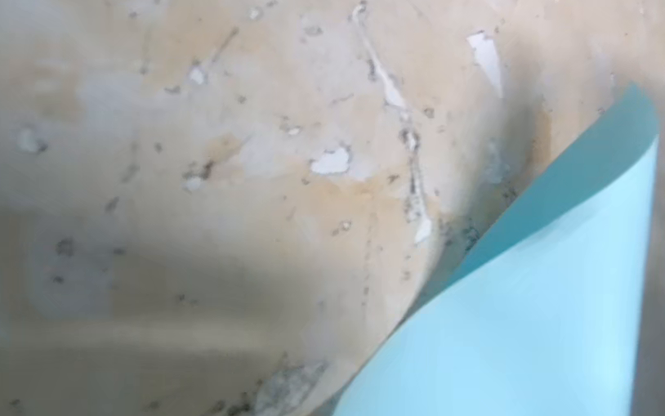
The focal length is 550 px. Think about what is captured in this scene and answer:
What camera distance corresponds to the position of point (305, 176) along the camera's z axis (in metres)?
0.121

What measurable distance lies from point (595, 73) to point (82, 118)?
173 millimetres

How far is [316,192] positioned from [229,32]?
0.035 m

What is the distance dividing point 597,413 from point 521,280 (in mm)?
39

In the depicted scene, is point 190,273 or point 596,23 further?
point 596,23

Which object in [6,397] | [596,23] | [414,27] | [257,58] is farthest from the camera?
[596,23]

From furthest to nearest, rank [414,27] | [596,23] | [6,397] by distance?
[596,23] > [414,27] > [6,397]

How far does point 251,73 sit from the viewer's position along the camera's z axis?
11.5 cm

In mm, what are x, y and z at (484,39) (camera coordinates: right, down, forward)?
(46, -47, 155)

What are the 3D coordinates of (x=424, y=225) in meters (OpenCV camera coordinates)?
(0.025, 0.004, 0.140)

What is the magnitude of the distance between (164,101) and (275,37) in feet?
0.089

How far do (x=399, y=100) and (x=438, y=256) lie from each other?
0.040 m

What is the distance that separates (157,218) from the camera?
105 millimetres

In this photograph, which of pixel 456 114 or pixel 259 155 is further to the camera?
pixel 456 114

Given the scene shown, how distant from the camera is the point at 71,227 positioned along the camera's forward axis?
9.8cm

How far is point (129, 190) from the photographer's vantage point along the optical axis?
10.2cm

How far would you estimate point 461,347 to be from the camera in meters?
0.130

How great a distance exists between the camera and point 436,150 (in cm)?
14.4

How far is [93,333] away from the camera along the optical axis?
0.099 metres

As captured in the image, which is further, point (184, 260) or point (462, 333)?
point (462, 333)

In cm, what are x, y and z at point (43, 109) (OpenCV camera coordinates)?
(-4.4, -1.5, 9.6)

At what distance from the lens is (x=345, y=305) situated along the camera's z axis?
0.416 feet
